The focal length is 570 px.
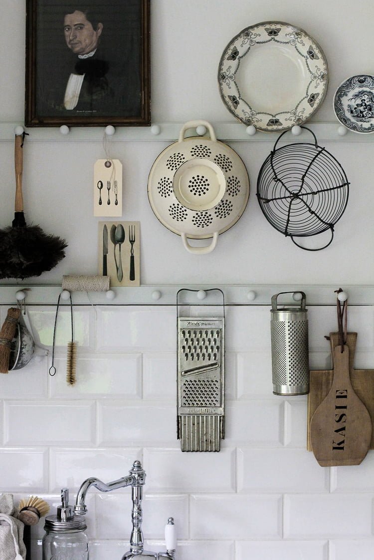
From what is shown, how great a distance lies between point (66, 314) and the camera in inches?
64.2

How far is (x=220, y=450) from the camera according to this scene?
63.6 inches

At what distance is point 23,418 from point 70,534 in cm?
34

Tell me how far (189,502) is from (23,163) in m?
1.07

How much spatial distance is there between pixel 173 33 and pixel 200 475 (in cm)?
126

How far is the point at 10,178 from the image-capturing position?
1651 mm

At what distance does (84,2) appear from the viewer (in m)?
1.62

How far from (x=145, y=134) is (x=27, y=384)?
2.58 ft

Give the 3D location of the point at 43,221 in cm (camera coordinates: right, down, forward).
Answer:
(-41, -17, 165)

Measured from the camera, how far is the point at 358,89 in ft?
5.30

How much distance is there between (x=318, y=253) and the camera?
164 centimetres

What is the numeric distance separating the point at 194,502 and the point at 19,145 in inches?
44.1

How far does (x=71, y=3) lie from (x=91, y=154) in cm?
42

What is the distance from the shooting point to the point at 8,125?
163 cm

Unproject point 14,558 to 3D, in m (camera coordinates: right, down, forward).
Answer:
(-0.43, 0.70, 1.43)

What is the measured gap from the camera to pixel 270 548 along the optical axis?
5.32 ft

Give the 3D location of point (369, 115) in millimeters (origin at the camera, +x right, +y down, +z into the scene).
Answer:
(513, -462, 1613)

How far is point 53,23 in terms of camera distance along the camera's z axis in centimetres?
162
